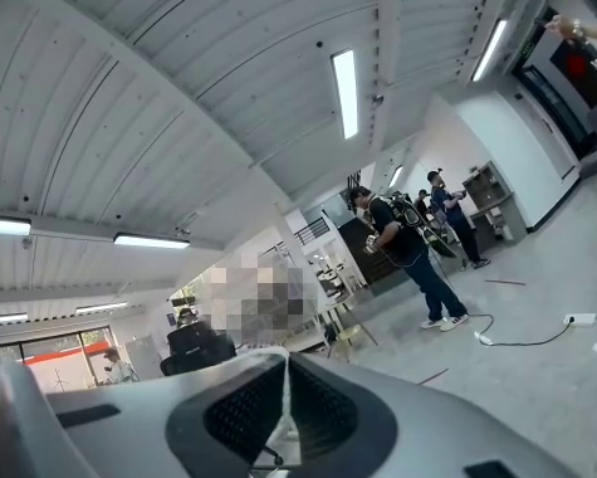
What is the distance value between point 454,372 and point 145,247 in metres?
4.243

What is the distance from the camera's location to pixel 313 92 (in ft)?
6.485

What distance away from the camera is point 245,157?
216.7 cm

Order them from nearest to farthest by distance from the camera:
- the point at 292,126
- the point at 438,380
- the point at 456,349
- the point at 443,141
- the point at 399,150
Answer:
the point at 438,380
the point at 456,349
the point at 292,126
the point at 443,141
the point at 399,150

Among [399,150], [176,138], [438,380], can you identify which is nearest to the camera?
[438,380]

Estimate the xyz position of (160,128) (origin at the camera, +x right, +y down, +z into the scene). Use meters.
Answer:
(-1.282, -1.077, 1.437)

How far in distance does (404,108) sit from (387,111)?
620 mm

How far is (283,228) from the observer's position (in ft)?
12.742

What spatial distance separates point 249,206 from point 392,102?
10.047 ft

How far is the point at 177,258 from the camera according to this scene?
11.917ft

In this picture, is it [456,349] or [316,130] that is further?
[316,130]

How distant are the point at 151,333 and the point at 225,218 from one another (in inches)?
155.62

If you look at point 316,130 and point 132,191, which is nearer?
point 132,191

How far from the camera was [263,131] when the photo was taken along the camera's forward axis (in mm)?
2188

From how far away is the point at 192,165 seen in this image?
2.040m

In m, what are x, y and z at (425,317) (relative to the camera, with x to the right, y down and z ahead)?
(1.688, 0.995, 2.110)

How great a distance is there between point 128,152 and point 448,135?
15.834 ft

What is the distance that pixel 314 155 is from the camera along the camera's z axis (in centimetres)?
311.1

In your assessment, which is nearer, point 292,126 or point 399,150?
point 292,126

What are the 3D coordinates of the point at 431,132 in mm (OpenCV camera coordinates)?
(2747, -2256, 3286)

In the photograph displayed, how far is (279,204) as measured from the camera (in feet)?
12.972

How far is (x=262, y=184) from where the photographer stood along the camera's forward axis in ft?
10.212

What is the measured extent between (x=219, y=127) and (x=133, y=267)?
10.410ft
